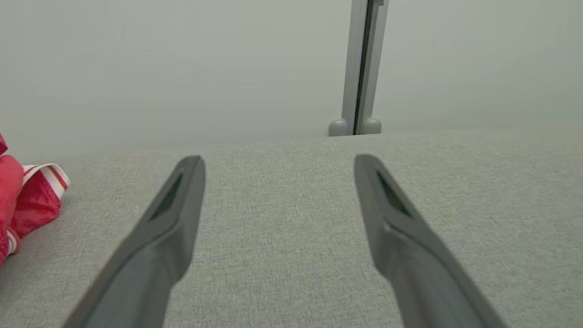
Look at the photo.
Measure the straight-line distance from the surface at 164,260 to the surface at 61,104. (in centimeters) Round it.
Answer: approximately 74 cm
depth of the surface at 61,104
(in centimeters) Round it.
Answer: approximately 69 cm
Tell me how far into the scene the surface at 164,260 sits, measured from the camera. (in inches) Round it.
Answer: approximately 3 in
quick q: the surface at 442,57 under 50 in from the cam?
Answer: yes
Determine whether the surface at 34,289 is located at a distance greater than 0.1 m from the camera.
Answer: yes
